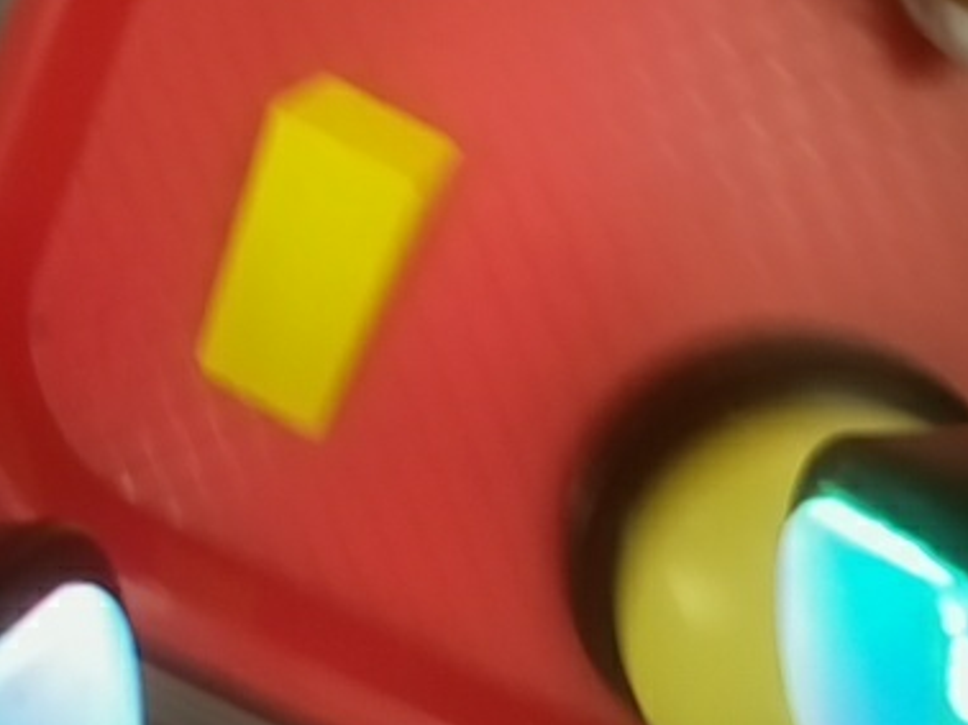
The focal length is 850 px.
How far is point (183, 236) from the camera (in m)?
0.17
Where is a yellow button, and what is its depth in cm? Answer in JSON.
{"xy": [731, 631], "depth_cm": 13.1}
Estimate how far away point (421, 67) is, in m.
0.16
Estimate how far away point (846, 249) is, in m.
0.16
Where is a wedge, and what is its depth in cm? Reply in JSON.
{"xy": [323, 247], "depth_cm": 15.3}
